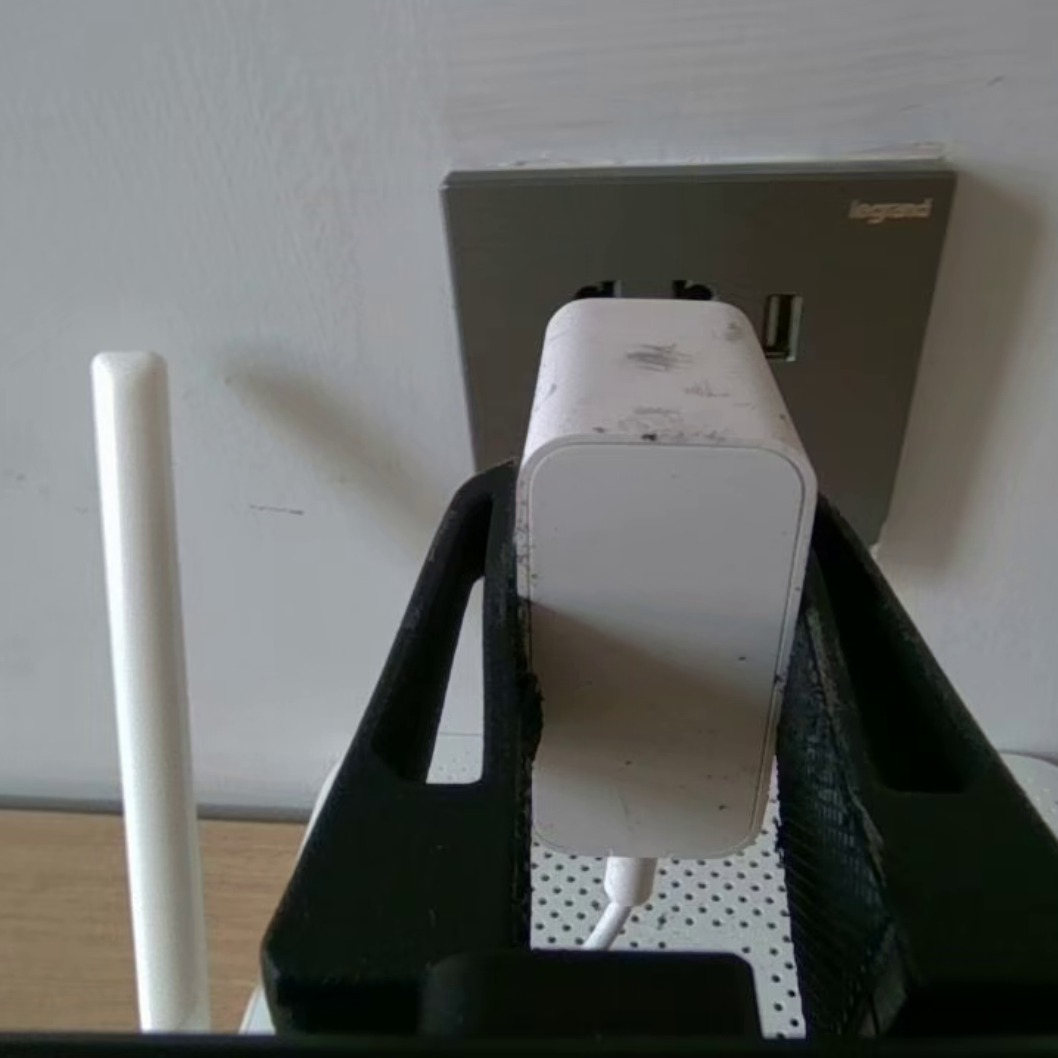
Q: Of the statements the dark grey wall socket is nearer or the white adapter is nearer, regarding closeness to the lens, which one is an error?
A: the dark grey wall socket is nearer
Q: For a loop over y counting up from 0 in top-left-origin pixel coordinates, which is reached first, the dark grey wall socket or the white adapter?
A: the dark grey wall socket
Q: Suppose the image is rotated 180 degrees. Which of the white adapter or the dark grey wall socket would end up nearer the top edge?
A: the white adapter
